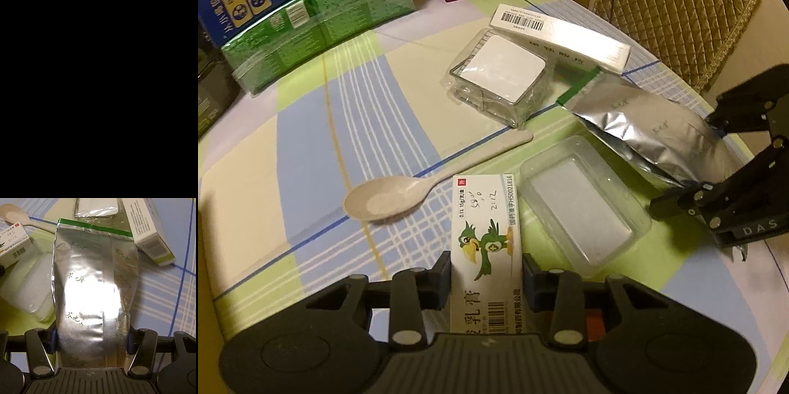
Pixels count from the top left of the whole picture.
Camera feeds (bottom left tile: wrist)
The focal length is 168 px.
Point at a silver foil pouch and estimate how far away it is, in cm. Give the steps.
Location: (93, 279)
Opposite edges: (52, 293), (134, 294)
Span in pixels = √((134 − 52)² + (294 − 293)²) = 82 px
Physical span ≈ 6.0 cm
Depth = focal length × physical span ÷ span in pixels = 168 × 6.0 ÷ 82 = 12.3 cm
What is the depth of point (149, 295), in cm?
19.0
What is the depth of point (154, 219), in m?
0.17
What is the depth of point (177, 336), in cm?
8.0
